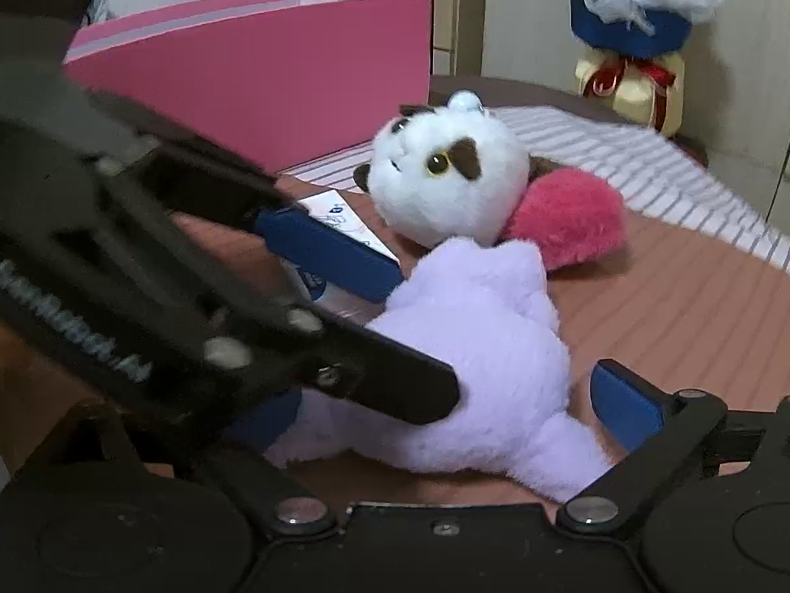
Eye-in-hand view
The true width of the white cat-face plush at (447, 172) is 7.2 cm.
The direct distance between the white cat-face plush at (447, 172) and the red-pink plush at (569, 211) works out to 5.8 cm.
